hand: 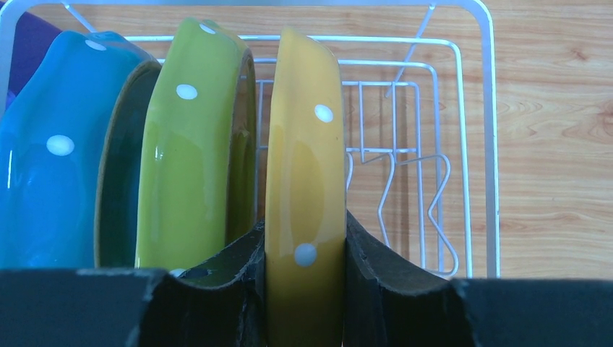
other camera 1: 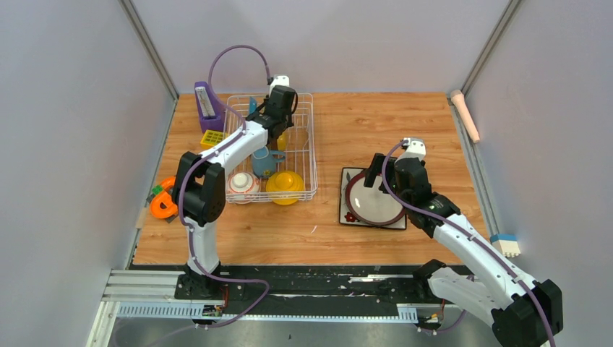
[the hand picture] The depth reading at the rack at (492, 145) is 179 millimeters.
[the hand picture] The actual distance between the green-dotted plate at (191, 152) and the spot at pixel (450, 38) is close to 302 millimeters.
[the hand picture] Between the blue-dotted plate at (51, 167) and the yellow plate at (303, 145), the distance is 87 millimeters.
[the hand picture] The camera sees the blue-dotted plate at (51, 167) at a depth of 105 millimeters.
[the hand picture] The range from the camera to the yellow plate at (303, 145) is 97 millimeters.
